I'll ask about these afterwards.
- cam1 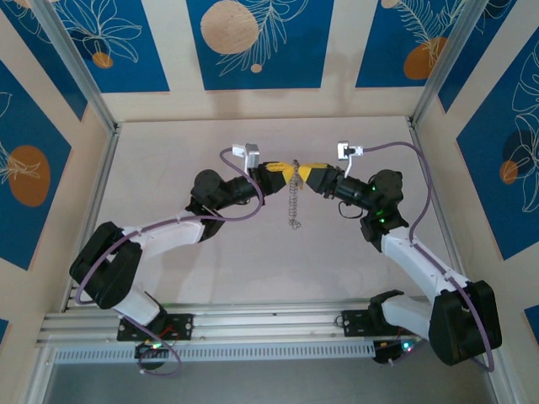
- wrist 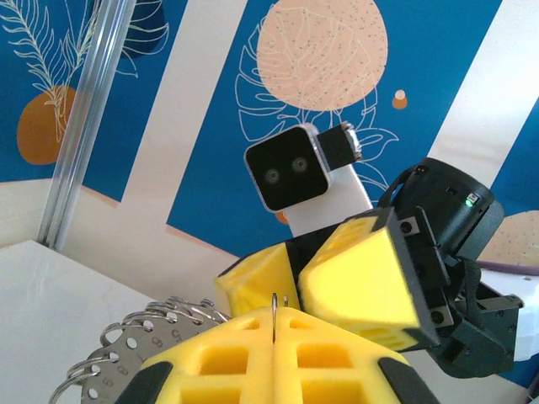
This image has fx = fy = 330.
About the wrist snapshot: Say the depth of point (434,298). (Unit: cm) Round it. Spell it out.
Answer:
sixteen centimetres
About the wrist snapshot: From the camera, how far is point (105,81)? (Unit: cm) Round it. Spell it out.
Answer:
sixty-seven centimetres
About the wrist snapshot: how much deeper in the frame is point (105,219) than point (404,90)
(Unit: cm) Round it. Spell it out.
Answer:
twelve centimetres
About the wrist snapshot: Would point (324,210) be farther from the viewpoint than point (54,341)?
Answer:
nope
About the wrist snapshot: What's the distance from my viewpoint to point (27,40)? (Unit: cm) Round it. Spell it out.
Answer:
fifty-two centimetres
